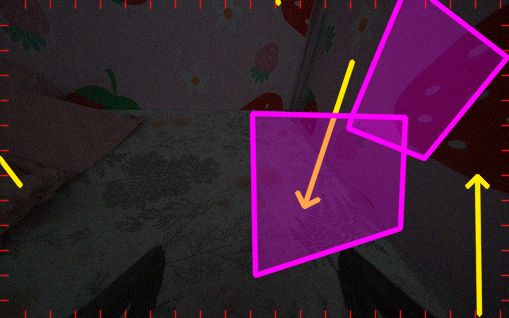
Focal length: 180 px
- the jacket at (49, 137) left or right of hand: left
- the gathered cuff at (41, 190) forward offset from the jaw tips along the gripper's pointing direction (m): 0.09
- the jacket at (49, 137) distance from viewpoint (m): 0.26
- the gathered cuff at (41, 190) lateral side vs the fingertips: left
